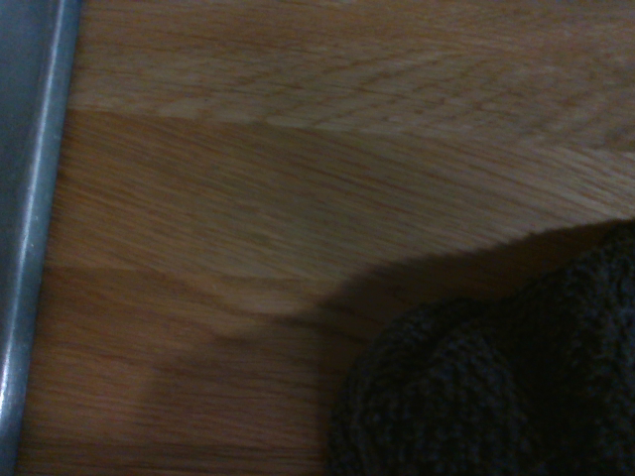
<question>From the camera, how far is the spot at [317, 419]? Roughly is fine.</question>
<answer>That's 18 cm.</answer>
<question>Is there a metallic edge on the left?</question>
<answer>Yes, a shiny grey metallic edge runs along the left side.</answer>
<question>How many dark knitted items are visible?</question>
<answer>Just one</answer>
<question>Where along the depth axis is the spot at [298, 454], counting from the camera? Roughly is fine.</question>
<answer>That's 18 cm.</answer>
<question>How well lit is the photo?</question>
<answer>It is rather dim, with a soft shadow across the wood.</answer>
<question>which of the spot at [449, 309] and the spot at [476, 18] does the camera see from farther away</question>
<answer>The spot at [476, 18] is the more distant one.</answer>
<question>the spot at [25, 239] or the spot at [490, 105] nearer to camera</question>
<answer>The closer one is the spot at [25, 239].</answer>
